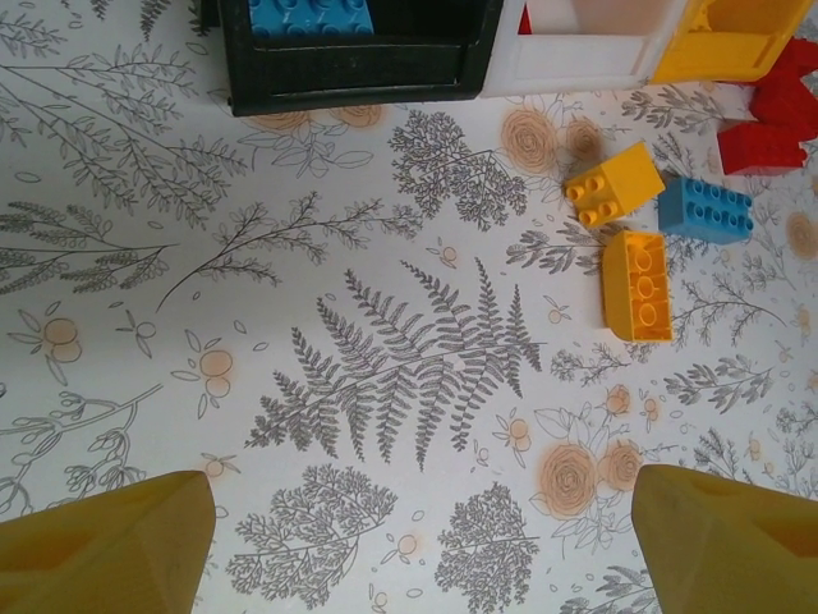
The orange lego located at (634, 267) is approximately 4 cm in width.
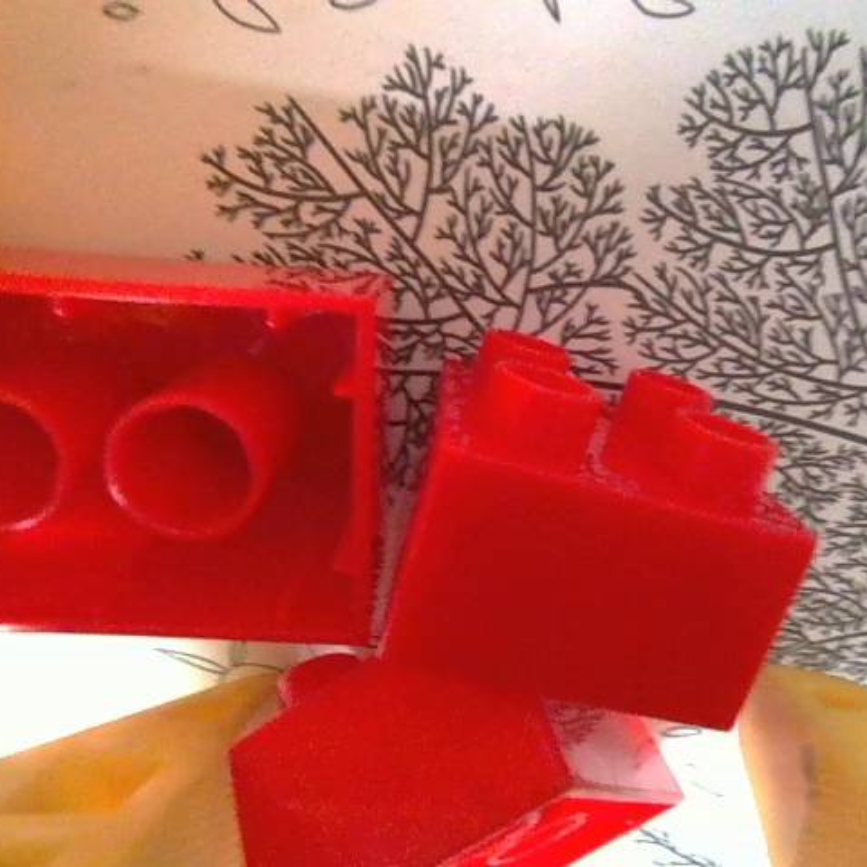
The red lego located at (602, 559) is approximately 3 cm in width.
